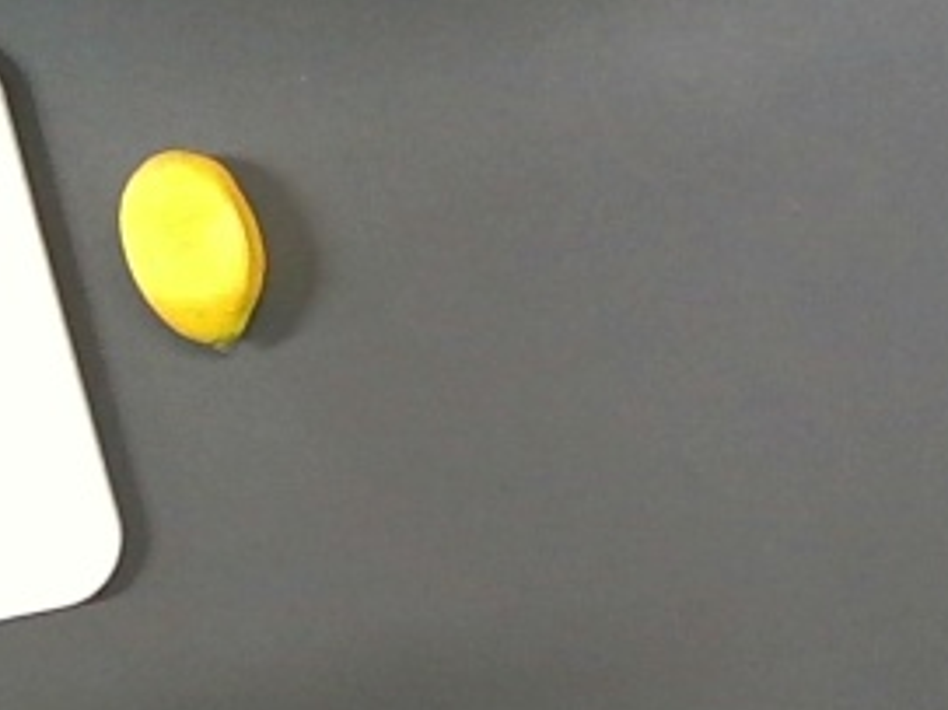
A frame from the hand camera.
Q: If you faced the camera, which of your ears, right or left, would be farther from the yellow lemon?
A: left
Q: The yellow lemon lands on which side, left or right, if the image is flipped side-to-side?
A: right
